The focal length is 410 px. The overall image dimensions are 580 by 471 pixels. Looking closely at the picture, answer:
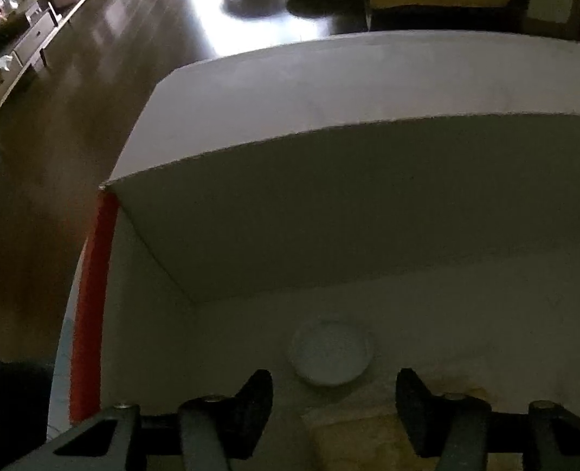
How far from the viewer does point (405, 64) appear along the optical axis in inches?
13.47

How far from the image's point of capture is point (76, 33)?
2.516m

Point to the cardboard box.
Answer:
[394, 201]

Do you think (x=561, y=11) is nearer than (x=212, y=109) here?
No

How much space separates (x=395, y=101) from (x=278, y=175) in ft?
0.650

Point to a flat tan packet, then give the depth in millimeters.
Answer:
(367, 441), 154 millimeters

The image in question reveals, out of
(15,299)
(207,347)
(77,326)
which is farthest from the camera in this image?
(15,299)

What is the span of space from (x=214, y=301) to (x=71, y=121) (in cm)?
195.3

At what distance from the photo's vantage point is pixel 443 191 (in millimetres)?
171

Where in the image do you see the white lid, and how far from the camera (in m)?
(329,352), 0.199 m

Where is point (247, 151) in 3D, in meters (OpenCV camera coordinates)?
(-0.016, -0.031, 0.149)

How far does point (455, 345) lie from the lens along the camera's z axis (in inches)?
7.64

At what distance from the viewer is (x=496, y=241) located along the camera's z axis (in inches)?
8.06

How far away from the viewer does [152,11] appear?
2.398m

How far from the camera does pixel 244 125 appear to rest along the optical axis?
32.2cm

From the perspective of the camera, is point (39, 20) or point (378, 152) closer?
point (378, 152)

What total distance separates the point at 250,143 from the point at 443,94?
0.769 ft

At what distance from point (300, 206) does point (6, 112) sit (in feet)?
8.938

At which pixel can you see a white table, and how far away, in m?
(446,77), 0.325 m

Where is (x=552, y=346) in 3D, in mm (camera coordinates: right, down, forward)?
(142, 58, 182)

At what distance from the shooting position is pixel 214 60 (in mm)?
392
